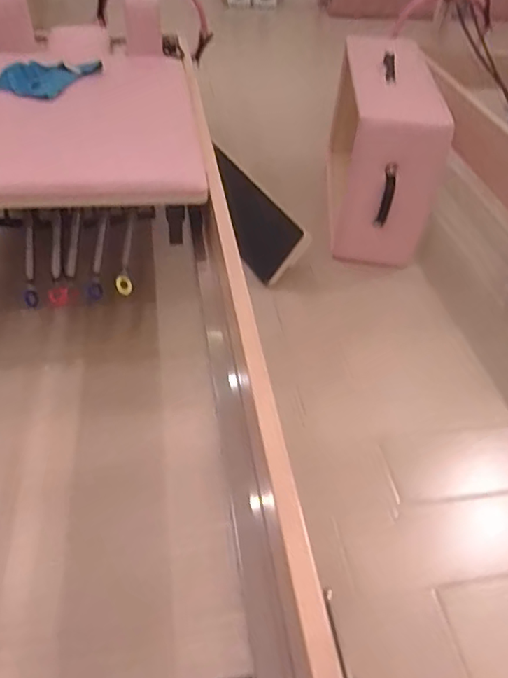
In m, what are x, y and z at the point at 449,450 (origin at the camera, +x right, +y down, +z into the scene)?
(0.392, 0.224, 1.088)

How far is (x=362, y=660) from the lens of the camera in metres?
0.791

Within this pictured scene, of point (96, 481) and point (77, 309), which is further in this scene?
point (77, 309)

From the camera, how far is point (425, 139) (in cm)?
126.4

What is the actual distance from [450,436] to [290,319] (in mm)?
446

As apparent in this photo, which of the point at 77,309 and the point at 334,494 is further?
the point at 77,309

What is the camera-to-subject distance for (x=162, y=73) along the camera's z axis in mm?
1313

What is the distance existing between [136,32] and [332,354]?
1.193 m

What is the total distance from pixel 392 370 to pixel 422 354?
0.326 ft

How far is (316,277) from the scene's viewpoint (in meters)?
1.410

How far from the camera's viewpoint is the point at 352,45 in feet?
5.262

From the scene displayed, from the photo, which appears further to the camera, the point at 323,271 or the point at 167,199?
the point at 323,271

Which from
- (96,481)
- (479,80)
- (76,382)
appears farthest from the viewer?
(479,80)

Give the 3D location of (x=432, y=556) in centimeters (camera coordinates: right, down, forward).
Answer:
(30.4, 37.1, 92.7)

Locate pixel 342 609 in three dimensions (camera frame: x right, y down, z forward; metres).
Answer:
(0.138, 0.420, 0.845)

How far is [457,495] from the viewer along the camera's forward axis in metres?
1.019

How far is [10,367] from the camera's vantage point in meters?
1.147

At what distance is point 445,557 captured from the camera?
92.8 cm

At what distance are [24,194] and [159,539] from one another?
2.192ft

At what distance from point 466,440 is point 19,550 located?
860 millimetres

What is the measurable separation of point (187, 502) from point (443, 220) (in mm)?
1061

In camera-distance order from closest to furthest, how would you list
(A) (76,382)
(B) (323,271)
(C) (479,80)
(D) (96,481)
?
(D) (96,481) < (A) (76,382) < (B) (323,271) < (C) (479,80)

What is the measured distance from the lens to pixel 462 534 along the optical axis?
3.151 feet
